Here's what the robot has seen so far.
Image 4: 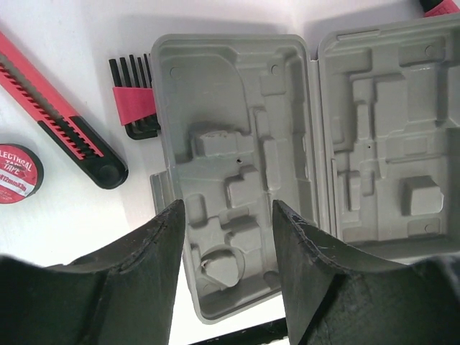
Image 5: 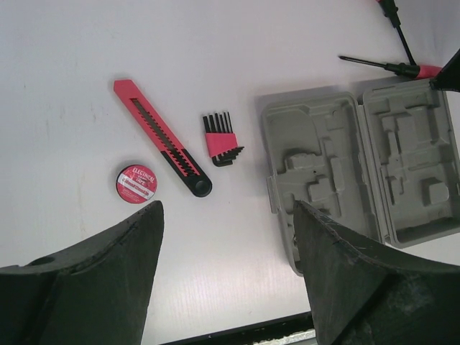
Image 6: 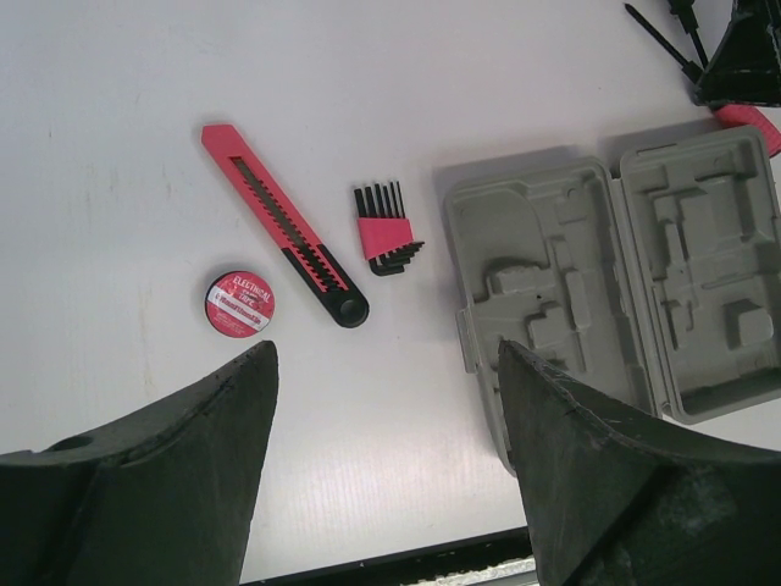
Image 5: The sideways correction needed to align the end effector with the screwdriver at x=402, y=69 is 228 mm right.
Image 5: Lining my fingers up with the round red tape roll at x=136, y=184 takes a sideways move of 100 mm left.
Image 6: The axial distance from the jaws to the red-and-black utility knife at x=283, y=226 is 146 mm.
